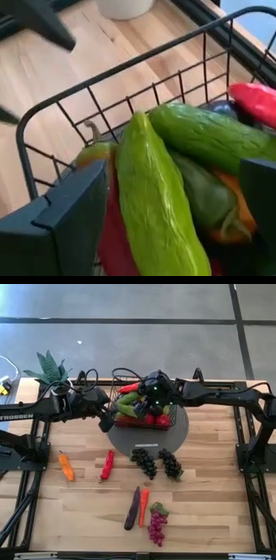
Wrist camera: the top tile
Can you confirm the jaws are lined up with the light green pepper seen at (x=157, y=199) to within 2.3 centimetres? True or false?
false
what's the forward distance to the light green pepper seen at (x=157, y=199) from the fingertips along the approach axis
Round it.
about 5 centimetres
